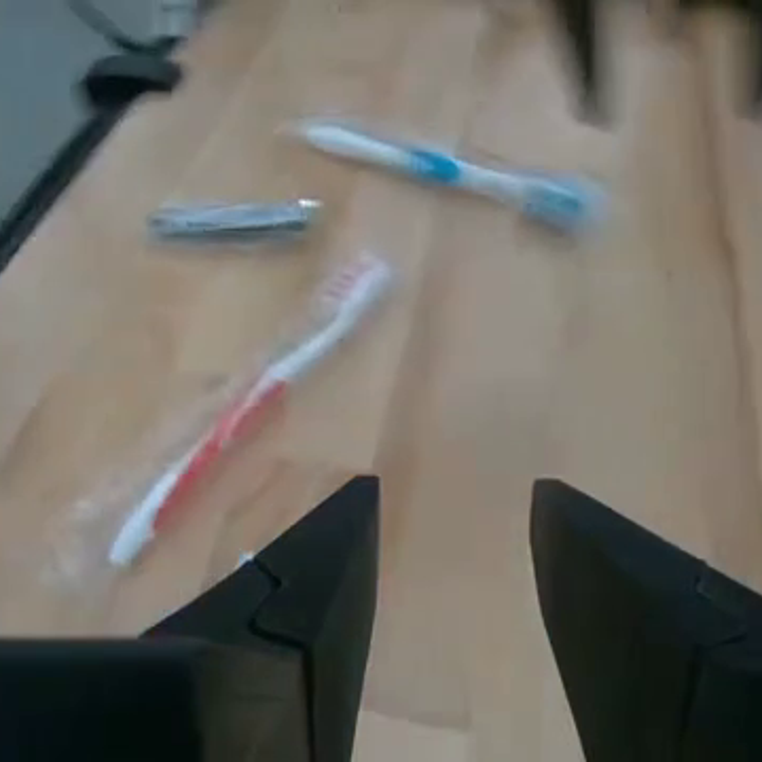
Input: Along the tool's pointing axis, how far past the tip is the pink-and-white toothbrush @ (354, 288)?
Output: Roughly 199 millimetres.
Input: Which direction and how far sideways to align the fingertips with the pink-and-white toothbrush @ (354, 288)?
Output: Left: 32 millimetres.
